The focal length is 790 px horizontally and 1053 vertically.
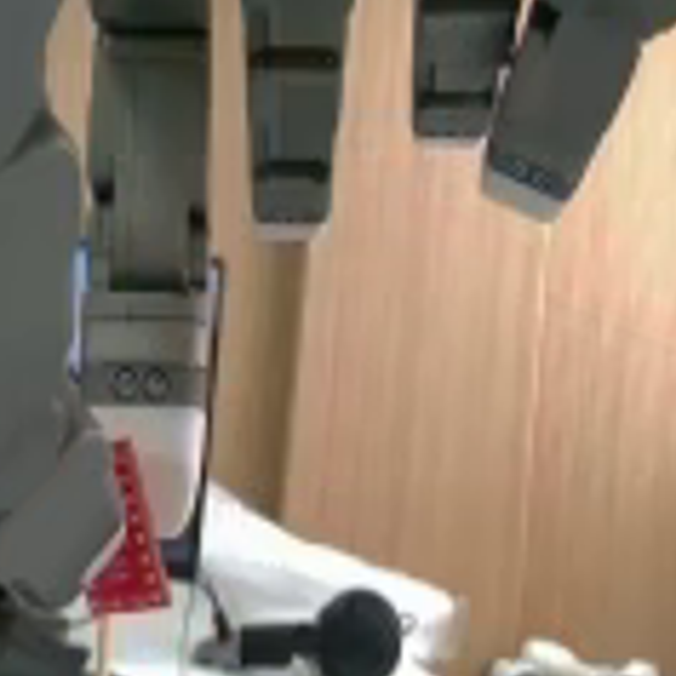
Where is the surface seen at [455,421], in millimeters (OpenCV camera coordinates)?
(396, 218, 2760)

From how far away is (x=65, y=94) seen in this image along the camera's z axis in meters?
2.794

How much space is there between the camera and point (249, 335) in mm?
2833

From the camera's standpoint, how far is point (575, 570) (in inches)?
113.27

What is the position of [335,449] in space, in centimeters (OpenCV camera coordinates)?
(-1.5, 28.1, 261.6)

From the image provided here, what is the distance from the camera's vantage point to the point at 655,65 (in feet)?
10.408

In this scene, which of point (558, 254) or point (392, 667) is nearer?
point (392, 667)

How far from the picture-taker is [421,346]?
8.987ft

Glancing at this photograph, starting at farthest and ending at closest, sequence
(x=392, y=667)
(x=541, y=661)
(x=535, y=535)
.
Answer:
(x=535, y=535) > (x=541, y=661) > (x=392, y=667)

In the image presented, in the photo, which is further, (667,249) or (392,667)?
(667,249)

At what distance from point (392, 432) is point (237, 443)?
552mm

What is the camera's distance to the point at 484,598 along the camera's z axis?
9.004 ft

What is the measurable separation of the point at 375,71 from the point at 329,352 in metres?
0.759

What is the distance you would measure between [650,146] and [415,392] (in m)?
1.204

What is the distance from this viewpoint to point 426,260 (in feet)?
9.092

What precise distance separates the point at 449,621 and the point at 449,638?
0.028 metres

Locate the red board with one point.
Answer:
[128, 535]

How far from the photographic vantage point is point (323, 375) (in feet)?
8.603
